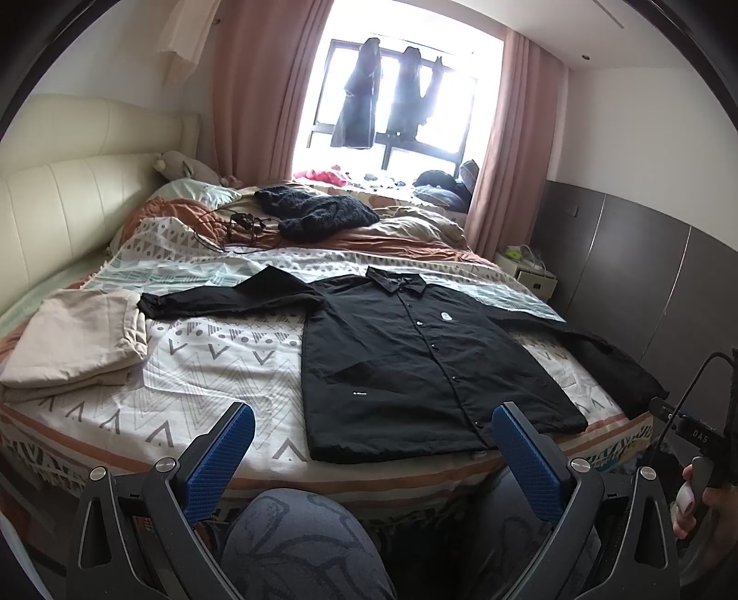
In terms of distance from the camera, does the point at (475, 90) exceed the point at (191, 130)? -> Yes
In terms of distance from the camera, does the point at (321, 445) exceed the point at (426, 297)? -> No
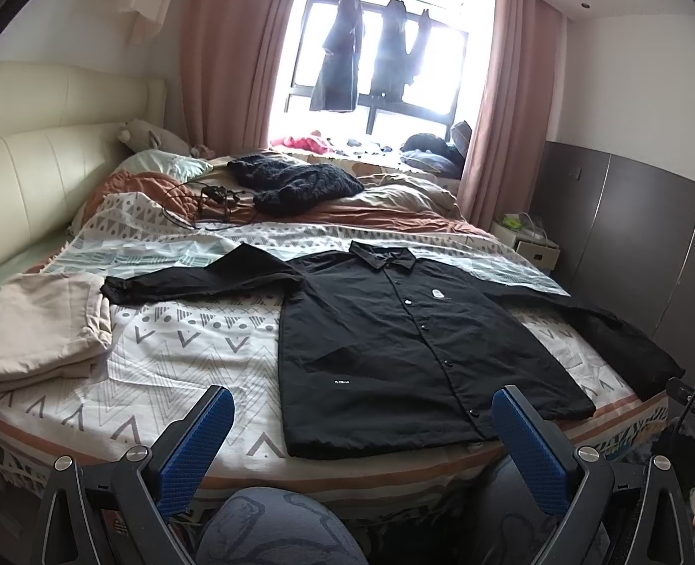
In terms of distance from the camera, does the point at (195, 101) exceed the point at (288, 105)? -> No
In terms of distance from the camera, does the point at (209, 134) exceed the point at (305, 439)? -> Yes
